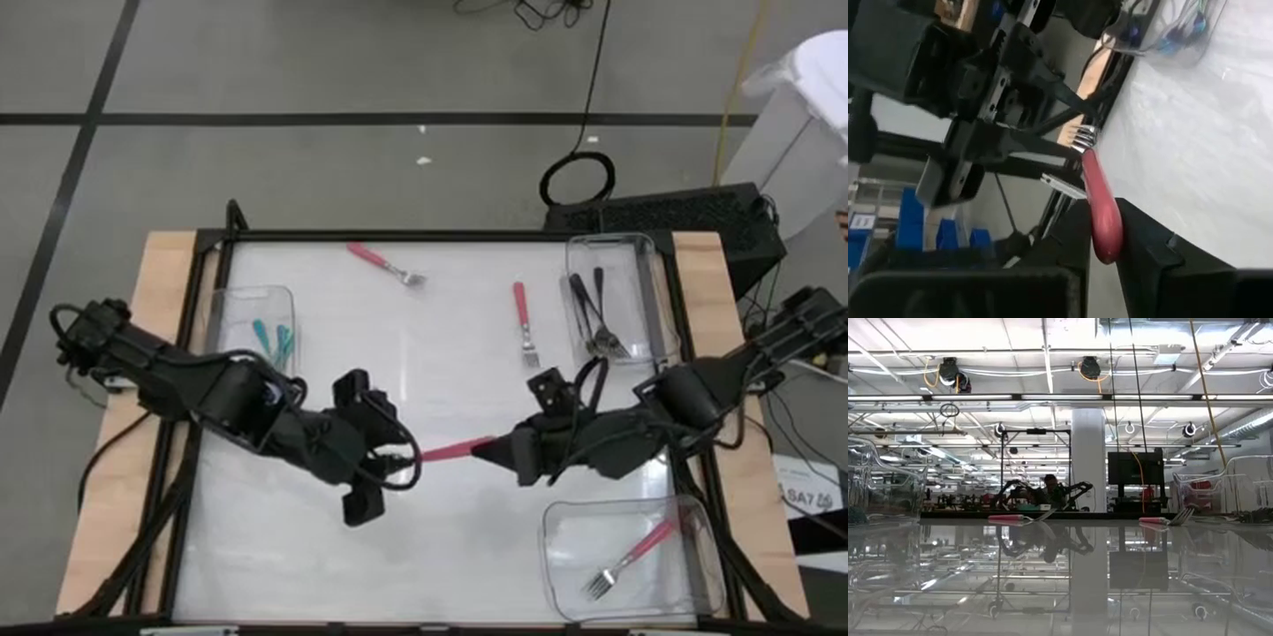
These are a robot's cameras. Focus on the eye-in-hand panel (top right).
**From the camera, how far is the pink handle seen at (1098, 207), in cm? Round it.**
9 centimetres.

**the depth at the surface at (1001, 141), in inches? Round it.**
8 inches.

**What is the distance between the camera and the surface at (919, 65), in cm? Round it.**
16 centimetres.

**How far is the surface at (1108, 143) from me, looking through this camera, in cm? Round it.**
64 centimetres.

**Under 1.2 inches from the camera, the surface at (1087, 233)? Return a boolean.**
False

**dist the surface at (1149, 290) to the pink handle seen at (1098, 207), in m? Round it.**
0.03 metres.

